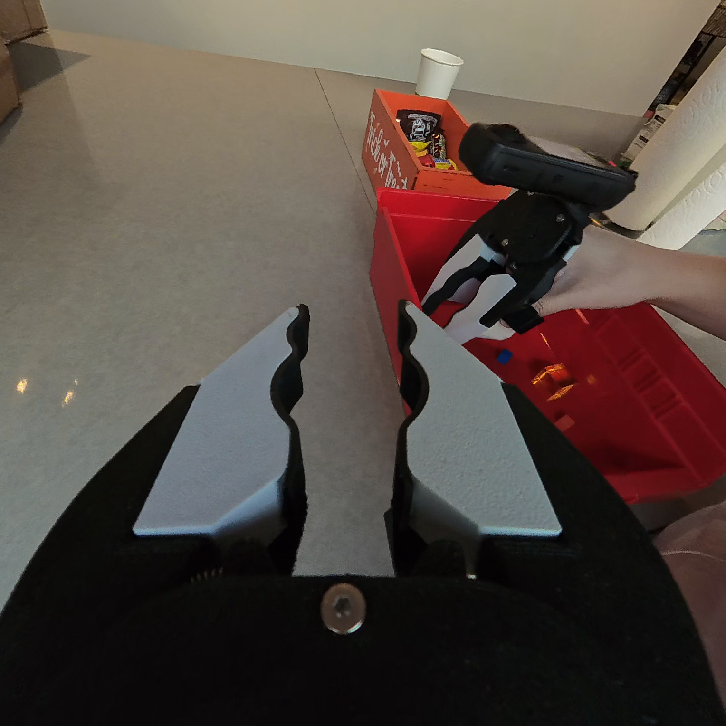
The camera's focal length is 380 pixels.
Q1. In three-dimensional space, how far apart are point (65, 488) and point (286, 235)? (in millimetres)
A1. 331

Q2. Distance, point (425, 99) to point (91, 553)? (in millimetres)
A2. 691

Q3. How far back from the lens is point (231, 92)? (in millimetres)
A3. 697

Q4. Camera-to-point (91, 553) range? (in millimetres)
A4. 61

Q5. camera to point (65, 488) longer than camera to point (425, 99)?
A5. no

Q6. distance from point (475, 517) to point (231, 92)? (in millimetres)
A6. 877

